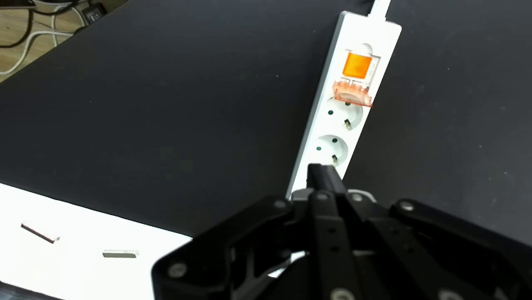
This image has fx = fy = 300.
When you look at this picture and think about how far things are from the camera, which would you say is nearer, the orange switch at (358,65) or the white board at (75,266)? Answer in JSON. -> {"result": "orange switch"}
